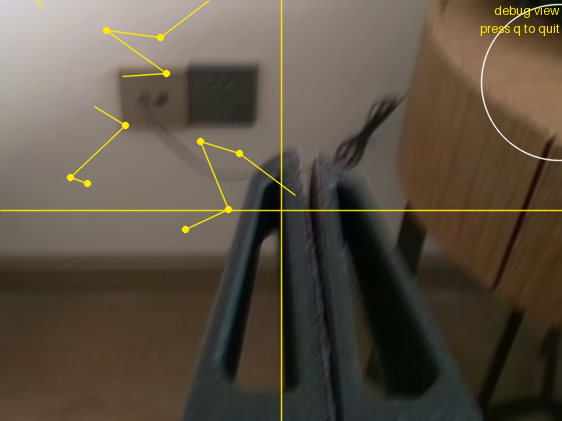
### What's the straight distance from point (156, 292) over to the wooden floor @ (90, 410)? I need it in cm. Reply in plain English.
approx 23.1 cm

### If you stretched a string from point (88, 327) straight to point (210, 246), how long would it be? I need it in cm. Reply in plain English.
They're about 22.6 cm apart.

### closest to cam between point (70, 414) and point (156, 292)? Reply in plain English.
Point (70, 414), I think.

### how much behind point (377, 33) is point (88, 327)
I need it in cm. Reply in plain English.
Roughly 20.7 cm farther from the camera.

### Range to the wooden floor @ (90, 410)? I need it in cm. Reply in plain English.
The camera is 99.2 cm from the wooden floor @ (90, 410).

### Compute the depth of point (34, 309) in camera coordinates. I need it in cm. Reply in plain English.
It's 111.5 cm away.

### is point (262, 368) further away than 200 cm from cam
no

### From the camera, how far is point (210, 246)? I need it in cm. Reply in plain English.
Maybe 112.6 cm.

